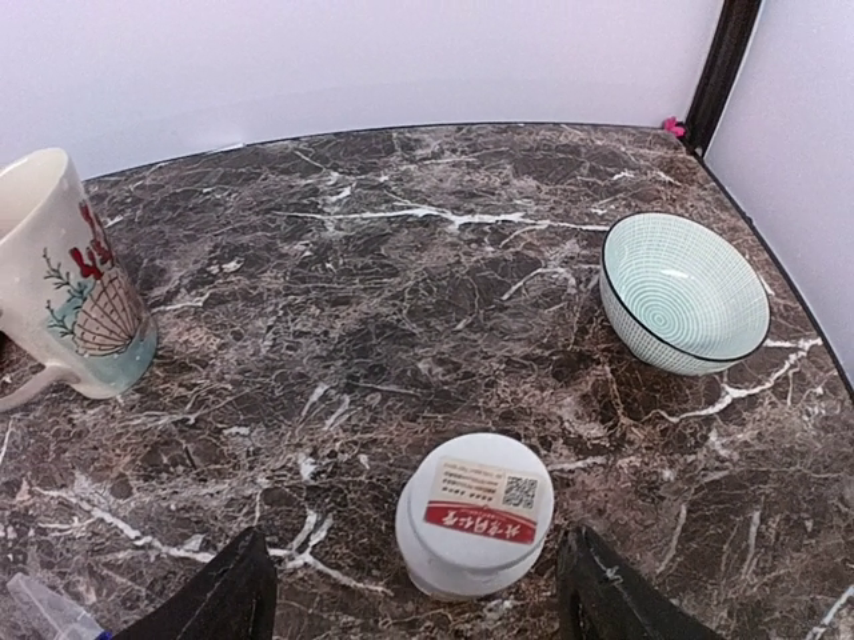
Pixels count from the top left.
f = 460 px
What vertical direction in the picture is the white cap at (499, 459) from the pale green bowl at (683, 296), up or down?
down
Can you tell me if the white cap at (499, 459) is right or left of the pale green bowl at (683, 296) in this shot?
left
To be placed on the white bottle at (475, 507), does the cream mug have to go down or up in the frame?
down
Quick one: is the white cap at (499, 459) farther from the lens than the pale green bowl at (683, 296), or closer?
closer
